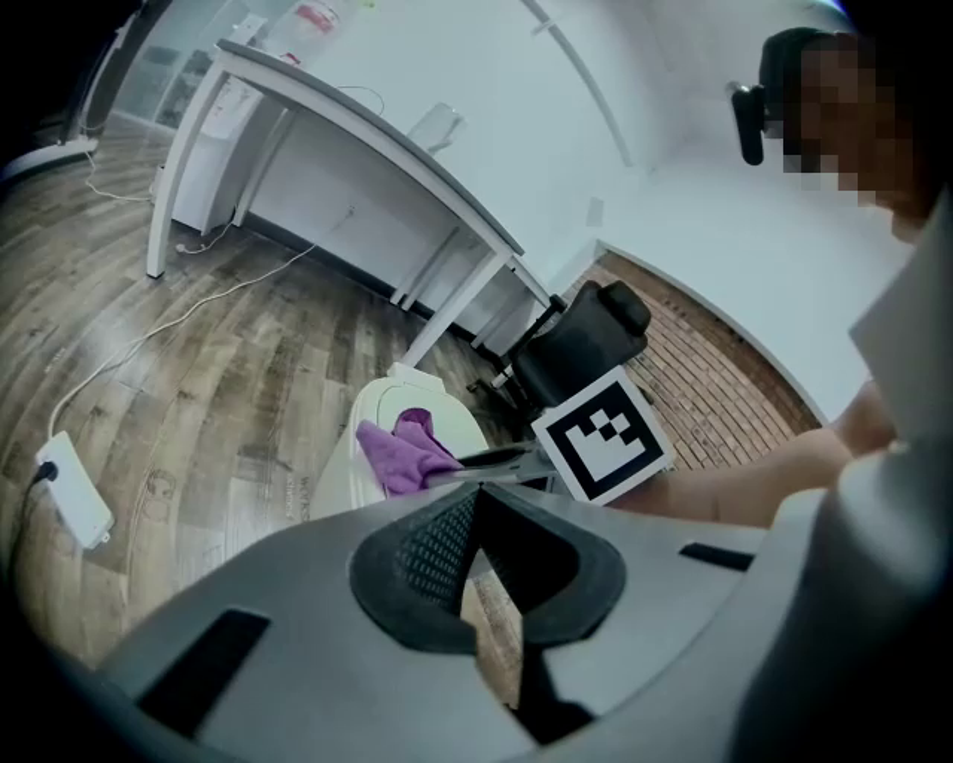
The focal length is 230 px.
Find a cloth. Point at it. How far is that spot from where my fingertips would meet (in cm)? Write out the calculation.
Where the fingertips would meet: pixel (492, 477), depth ≈ 11.0 cm
Cloth: pixel (408, 453), depth ≈ 21.0 cm
Ahead = object depth - fingertip depth = 21.0 - 11.0 = 10.0 cm
Right of the fingertips ≈ -7.6 cm
Down from the fingertips ≈ 2.6 cm
Straight-line distance = sqrt(ahead^2 + right^2 + down^2) = sqrt(10.0^2 + (-7.6)^2 + 2.6^2) = 12.8 cm
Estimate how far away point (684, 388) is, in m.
1.027
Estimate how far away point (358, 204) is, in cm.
101.8
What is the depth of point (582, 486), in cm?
11.5
